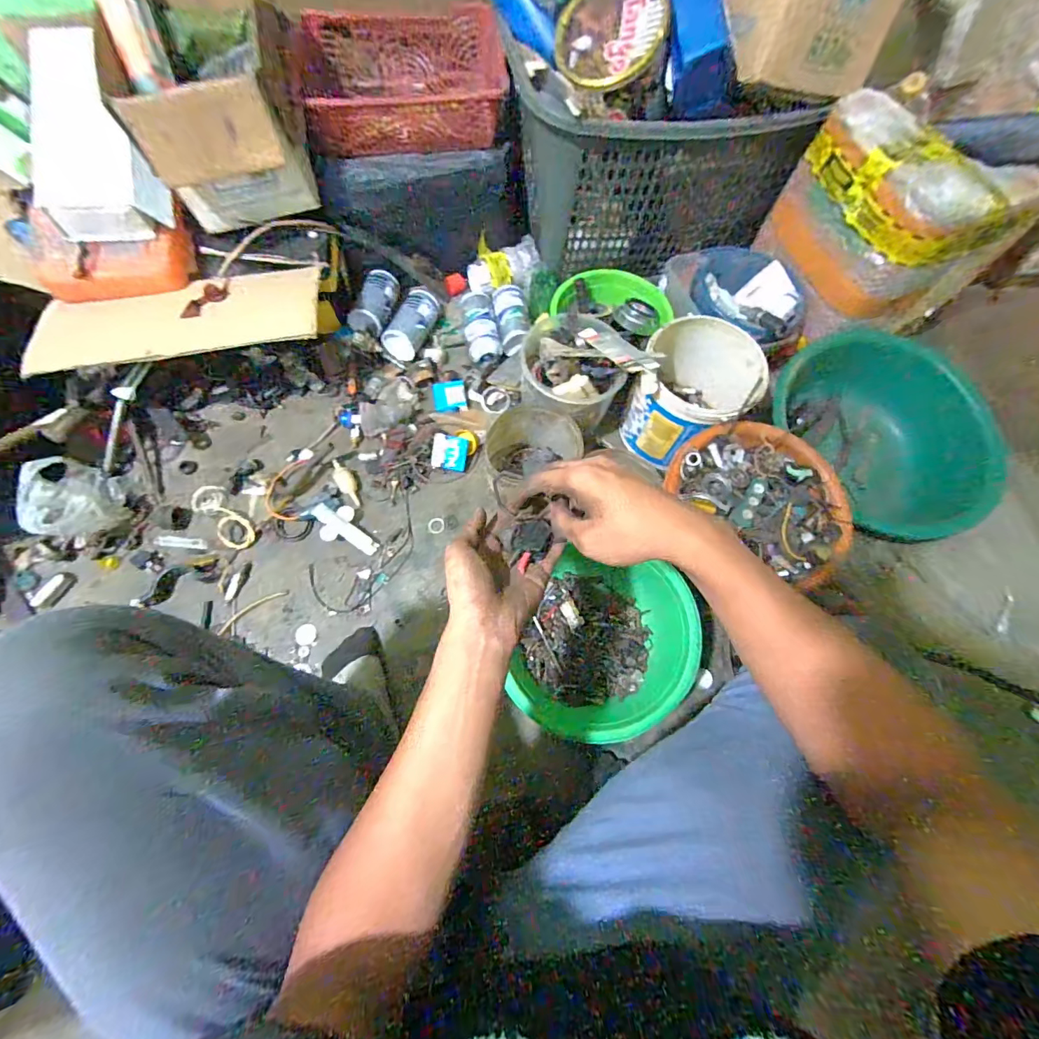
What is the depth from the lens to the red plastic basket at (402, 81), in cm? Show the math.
Edge pixels: (301, 81), (509, 81)
Real span across the line of sight ≈ 35.1 cm
Span in the image = 509 - 301 = 208 px
Focal length ≈ 460 px
Depth = focal length · real span / span in the image = 460 · 35.1 / 208 = 77.6 cm
